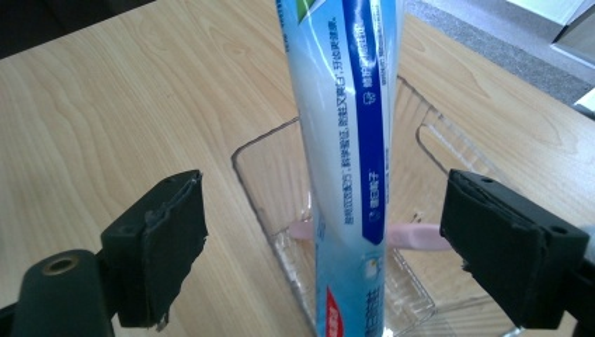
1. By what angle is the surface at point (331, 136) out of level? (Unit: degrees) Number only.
55
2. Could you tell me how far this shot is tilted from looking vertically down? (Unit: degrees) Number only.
32
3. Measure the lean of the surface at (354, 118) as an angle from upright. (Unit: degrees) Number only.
44
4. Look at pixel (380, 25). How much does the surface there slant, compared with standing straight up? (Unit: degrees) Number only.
42
